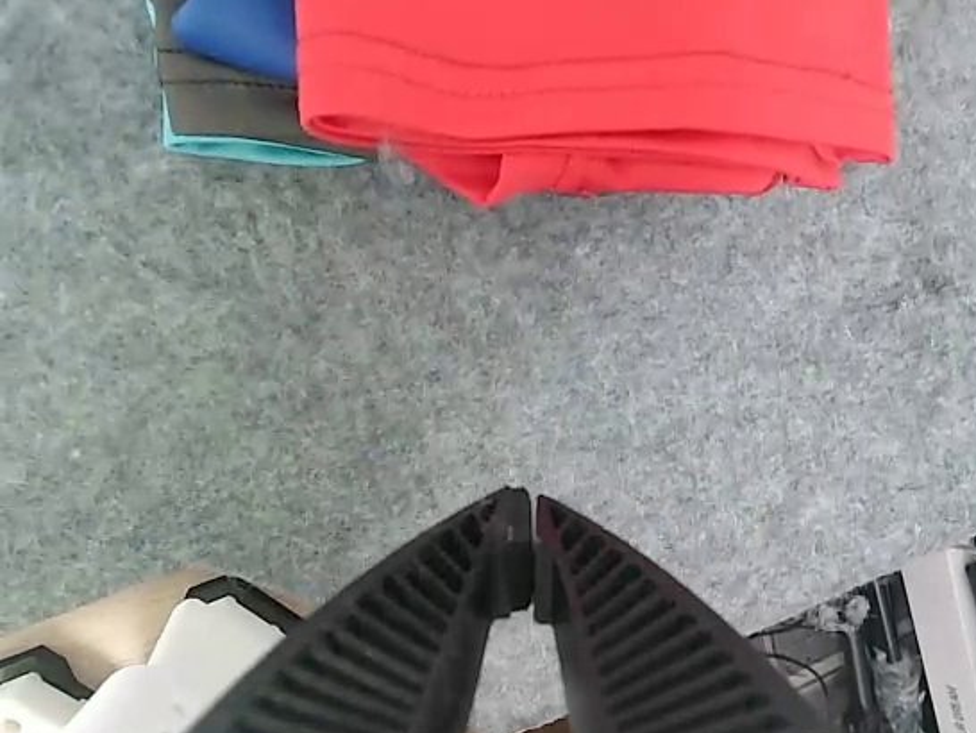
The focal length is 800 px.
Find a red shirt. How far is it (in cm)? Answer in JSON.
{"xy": [588, 61], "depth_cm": 16.6}
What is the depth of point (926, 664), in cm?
113.8
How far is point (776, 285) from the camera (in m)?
0.278
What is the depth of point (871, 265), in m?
0.286
